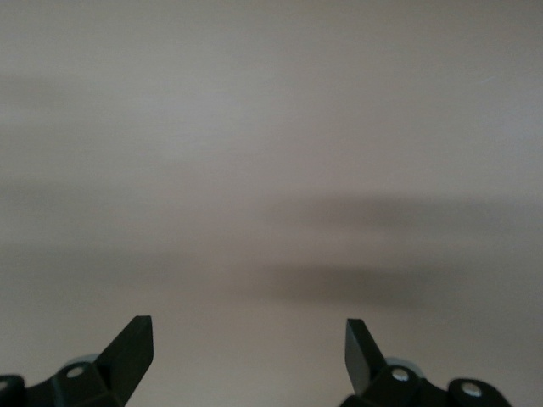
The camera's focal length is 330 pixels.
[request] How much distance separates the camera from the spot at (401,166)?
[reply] 0.306m
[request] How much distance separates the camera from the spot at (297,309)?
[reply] 0.338m
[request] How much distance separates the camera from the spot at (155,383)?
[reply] 0.368m
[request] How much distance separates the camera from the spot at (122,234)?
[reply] 0.342m
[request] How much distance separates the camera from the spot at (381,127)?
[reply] 0.301m
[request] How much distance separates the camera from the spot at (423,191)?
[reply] 0.308m
